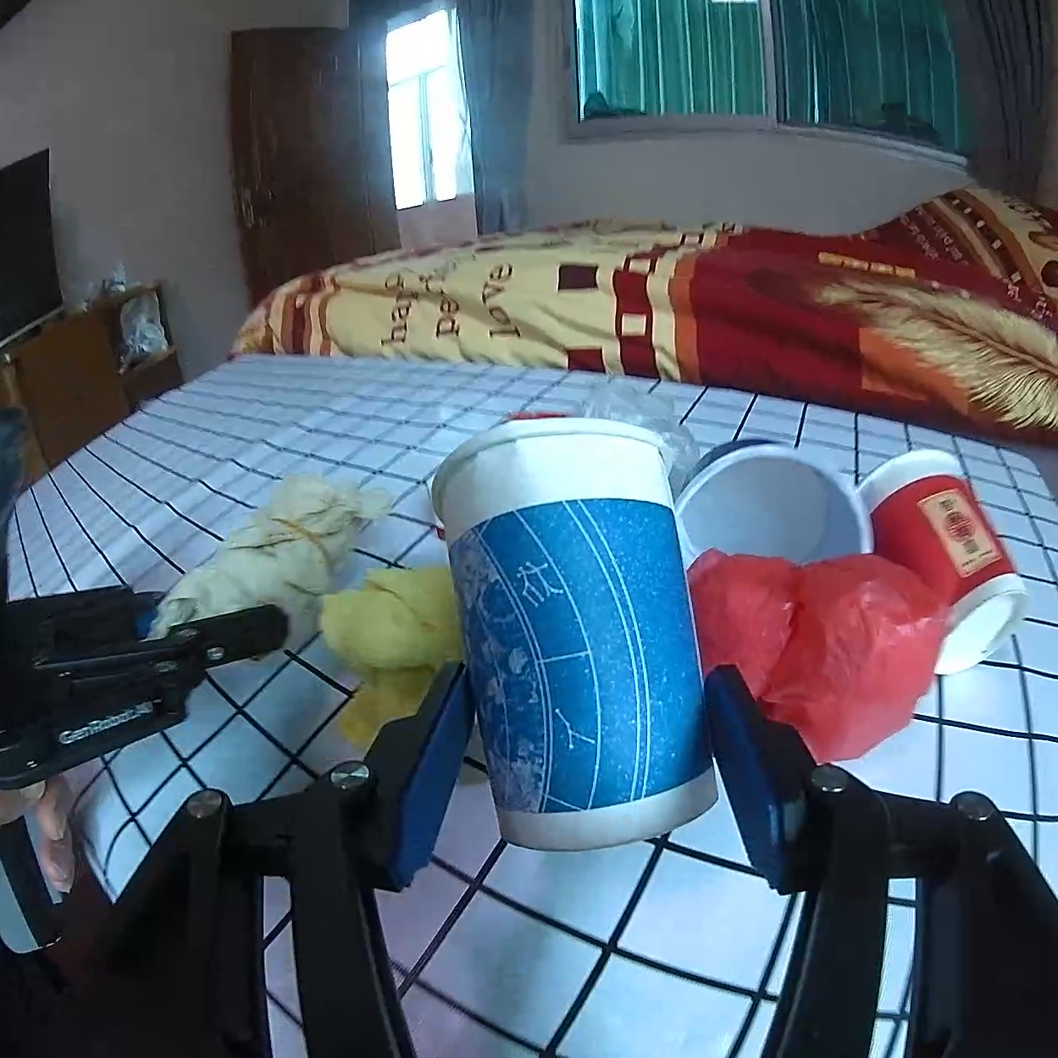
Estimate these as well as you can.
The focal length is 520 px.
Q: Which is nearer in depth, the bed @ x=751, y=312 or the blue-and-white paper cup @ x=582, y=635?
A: the blue-and-white paper cup
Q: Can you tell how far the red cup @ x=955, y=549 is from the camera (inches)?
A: approx. 6.6 in
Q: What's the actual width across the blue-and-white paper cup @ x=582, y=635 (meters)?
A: approx. 0.048 m
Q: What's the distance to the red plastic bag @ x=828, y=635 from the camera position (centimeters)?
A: approx. 13.4 cm
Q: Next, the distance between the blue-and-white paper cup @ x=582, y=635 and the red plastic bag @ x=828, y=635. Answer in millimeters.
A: approx. 79 mm
